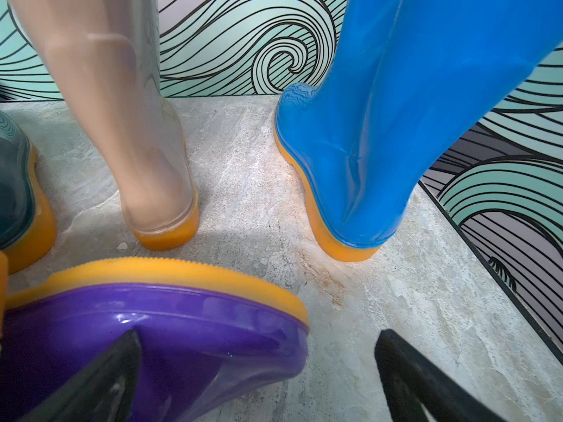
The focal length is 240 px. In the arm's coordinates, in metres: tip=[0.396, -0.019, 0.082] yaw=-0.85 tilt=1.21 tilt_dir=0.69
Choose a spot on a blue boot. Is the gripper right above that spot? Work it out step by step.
Blue boot: pixel (431, 60)
Going straight down, the gripper lands at: (245, 381)
Offset right in the image ≈ 0.071 m
Offset up in the image ≈ 0.087 m
Image right, in the arm's axes = (cos(yaw), sin(yaw)) = (cos(-0.85), sin(-0.85)) = (0.660, -0.751)
Image up, in the arm's axes = (-sin(yaw), cos(yaw)) = (0.751, 0.660)
Move = offset right · image right + offset up · image up = 0.071 · (0.660, -0.751) + 0.087 · (0.751, 0.660) = (0.112, 0.004) m
Target = tip + move = (0.396, -0.019) + (0.112, 0.004) = (0.508, -0.015) m
Length of the move = √(0.112² + 0.004²) = 0.112 m
Lined up (within 0.02 m)? 0.112 ≥ 0.02, so no
